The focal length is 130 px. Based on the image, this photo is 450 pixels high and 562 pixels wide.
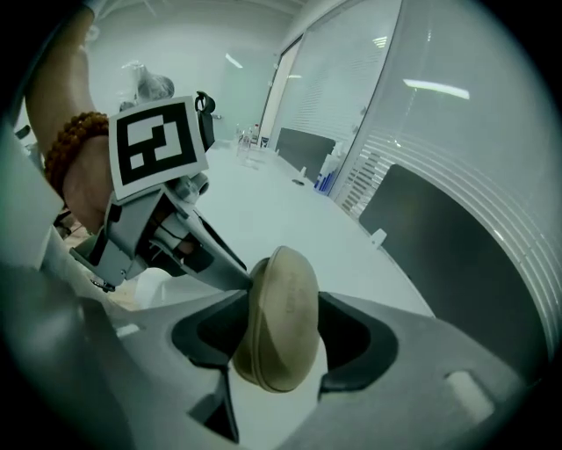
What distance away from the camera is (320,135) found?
64.5cm

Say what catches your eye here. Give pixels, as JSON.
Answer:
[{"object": "bead bracelet", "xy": [74, 145]}]

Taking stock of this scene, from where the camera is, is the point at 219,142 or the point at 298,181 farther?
the point at 219,142

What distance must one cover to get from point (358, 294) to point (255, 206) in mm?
333

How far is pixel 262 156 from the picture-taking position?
0.955 metres

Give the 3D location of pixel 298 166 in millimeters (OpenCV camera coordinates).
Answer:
(113, -399, 863)

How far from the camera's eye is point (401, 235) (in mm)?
311

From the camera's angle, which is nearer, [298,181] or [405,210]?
[405,210]

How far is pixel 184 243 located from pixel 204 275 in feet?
0.111

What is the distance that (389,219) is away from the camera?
348 mm

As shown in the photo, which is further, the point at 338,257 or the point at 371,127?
the point at 371,127

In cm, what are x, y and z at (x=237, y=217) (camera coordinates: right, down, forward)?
(-10.6, -1.7, 31.0)

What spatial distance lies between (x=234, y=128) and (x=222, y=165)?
2138mm

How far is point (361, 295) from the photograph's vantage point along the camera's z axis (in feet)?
0.730

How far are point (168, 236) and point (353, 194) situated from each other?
596 mm

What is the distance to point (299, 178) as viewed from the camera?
733mm

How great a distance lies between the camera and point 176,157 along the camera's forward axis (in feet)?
0.205

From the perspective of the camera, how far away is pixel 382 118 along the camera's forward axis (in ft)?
1.166
